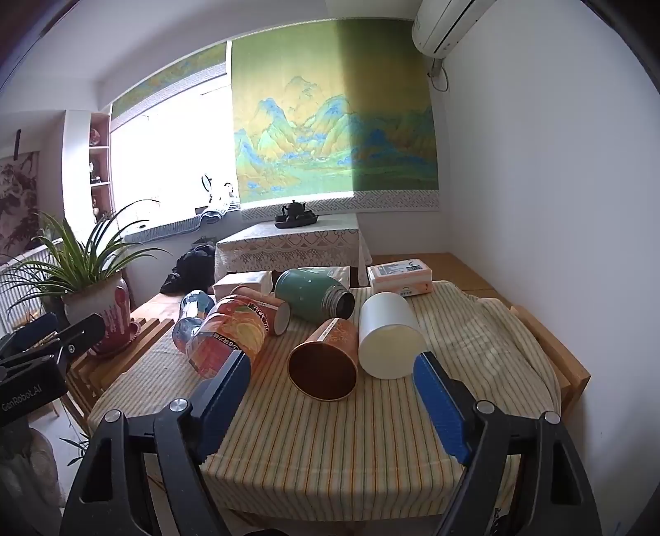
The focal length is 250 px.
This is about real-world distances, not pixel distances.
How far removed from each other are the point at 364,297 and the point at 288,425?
31.0cm

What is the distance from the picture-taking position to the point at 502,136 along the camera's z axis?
0.841 m

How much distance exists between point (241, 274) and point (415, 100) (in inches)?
68.75

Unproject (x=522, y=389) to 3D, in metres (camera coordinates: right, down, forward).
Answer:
(0.215, 0.115, 0.209)

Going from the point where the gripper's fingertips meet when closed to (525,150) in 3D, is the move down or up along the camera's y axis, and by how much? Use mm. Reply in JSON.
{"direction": "up", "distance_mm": 599}

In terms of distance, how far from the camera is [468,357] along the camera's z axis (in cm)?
28.3

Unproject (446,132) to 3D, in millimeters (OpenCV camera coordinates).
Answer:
(832, -1109, 1454)

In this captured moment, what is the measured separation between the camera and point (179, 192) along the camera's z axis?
2.394 meters

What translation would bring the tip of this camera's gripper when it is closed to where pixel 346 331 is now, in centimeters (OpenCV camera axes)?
(1.6, 1.4, 15.3)

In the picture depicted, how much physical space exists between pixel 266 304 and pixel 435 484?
313 mm

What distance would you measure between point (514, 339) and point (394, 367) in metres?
0.228

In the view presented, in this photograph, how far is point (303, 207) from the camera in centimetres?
142.3

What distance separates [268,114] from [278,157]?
36.1cm

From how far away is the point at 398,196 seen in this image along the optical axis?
1695 millimetres

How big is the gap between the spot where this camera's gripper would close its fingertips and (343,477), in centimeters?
12.7

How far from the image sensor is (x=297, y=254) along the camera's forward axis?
3.851 ft

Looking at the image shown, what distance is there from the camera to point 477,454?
0.153 ft

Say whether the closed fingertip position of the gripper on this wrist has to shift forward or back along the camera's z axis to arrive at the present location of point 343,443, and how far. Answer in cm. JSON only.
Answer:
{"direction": "forward", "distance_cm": 7.2}

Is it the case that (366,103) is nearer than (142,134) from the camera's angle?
Yes

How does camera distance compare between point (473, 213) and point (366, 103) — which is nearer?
point (473, 213)

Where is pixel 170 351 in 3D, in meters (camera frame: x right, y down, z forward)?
(-0.266, 0.107, 0.350)

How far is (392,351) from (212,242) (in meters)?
1.828

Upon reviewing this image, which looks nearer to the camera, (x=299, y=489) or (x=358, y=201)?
(x=299, y=489)

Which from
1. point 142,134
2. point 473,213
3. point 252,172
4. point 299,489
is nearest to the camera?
point 299,489

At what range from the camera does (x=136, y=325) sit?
0.455 meters

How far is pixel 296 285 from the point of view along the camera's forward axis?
0.397m

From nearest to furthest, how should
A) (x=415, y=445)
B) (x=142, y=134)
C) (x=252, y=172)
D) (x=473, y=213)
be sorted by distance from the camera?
1. (x=415, y=445)
2. (x=473, y=213)
3. (x=252, y=172)
4. (x=142, y=134)
